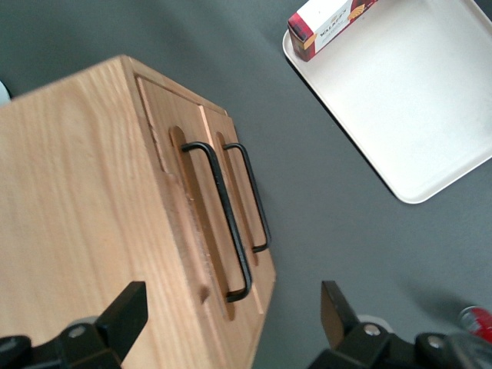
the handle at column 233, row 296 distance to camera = 12.0 in
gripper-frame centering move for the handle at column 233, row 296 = 0.3 in left, then 3.2 in down
